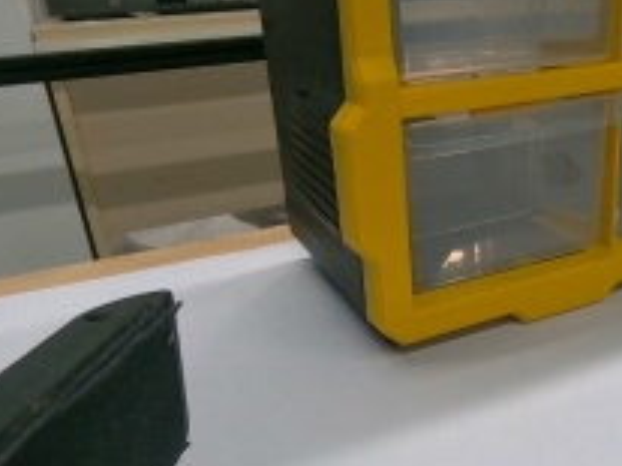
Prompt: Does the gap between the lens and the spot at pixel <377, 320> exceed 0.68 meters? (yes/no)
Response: no

